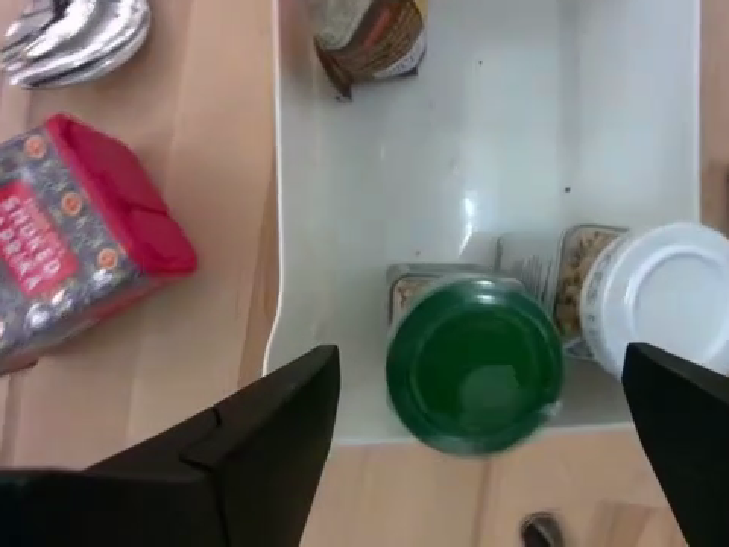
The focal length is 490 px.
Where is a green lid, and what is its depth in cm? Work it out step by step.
Pixel: (476, 348)
Edges: (386, 365), (562, 365)
Size in the image = 562 - 386 = 176 px
Actual size ~ 4.3 cm
Depth = focal length * actual size / size in the image = 490 * 4.3 / 176 = 12.0 cm
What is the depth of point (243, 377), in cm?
22.1
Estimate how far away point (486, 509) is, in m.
0.236
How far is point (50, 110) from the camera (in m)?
0.207
